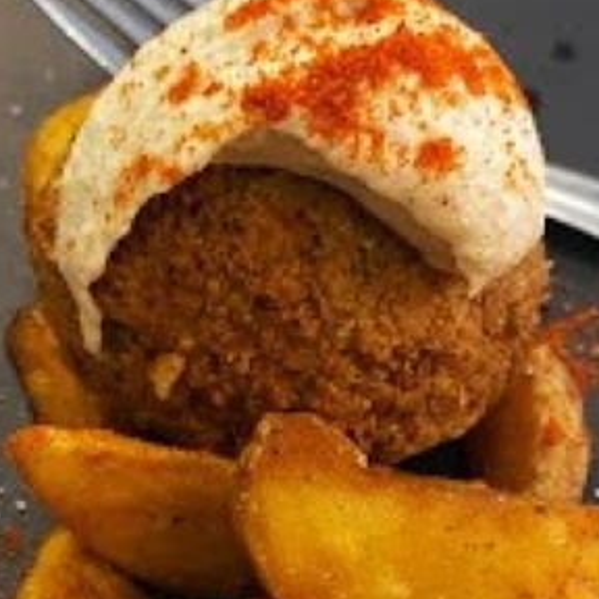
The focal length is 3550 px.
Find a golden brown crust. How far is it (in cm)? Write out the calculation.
Position in the image: (277, 315)
Opposite edges: (32, 258), (512, 367)
Apparent size = √((512 − 32)² + (367 − 258)²) = 492 px
Actual size ≈ 6.8 cm
Depth = focal length × actual size ÷ apparent size = 3550 × 6.8 ÷ 492 = 49.1 cm
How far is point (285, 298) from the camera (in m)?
0.482
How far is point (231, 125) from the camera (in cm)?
46.9
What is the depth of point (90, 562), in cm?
49.4
